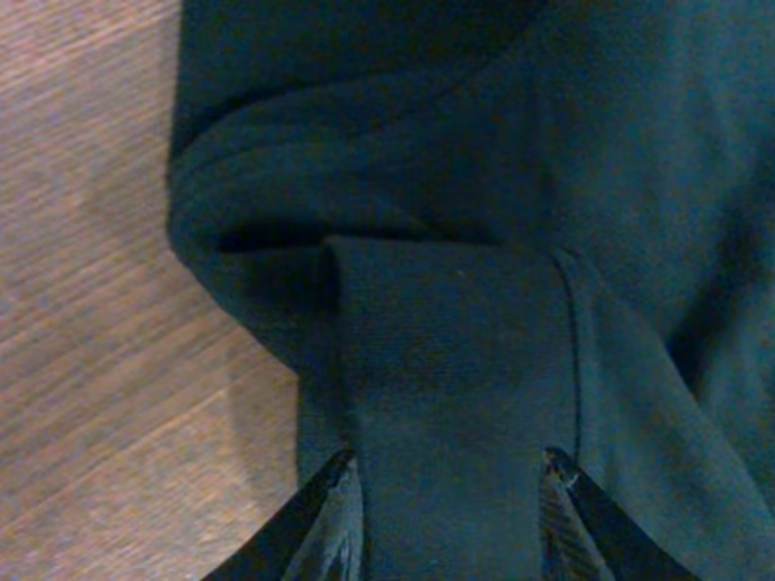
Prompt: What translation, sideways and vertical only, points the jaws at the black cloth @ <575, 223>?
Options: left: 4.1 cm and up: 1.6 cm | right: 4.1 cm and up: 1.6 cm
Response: right: 4.1 cm and up: 1.6 cm

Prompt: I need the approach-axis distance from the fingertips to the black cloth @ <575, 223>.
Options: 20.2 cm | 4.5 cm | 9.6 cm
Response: 9.6 cm

